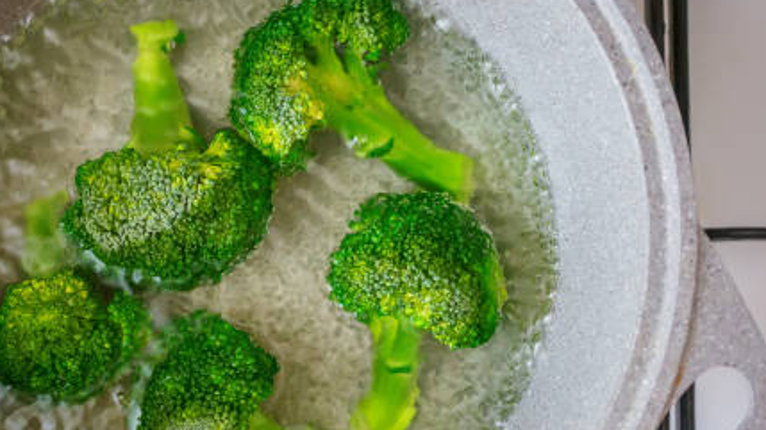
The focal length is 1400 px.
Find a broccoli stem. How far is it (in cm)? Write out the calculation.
Pixel: (384, 125)
Edge pixels: (313, 65), (468, 200)
Apparent span = √((468 − 313)² + (200 − 65)²) = 206 px
Physical span ≈ 6.8 cm
Distance = focal length × physical span / apparent span = 1400 × 6.8 / 206 = 46.2 cm
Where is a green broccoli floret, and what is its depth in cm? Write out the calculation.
Pixel: (170, 186)
Edge pixels: (152, 22), (181, 289)
Apparent span = √((181 − 152)² + (289 − 22)²) = 269 px
Physical span ≈ 8.5 cm
Distance = focal length × physical span / apparent span = 1400 × 8.5 / 269 = 44.2 cm
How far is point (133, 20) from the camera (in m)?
0.47
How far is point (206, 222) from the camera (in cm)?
44.1
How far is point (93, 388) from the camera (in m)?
0.46
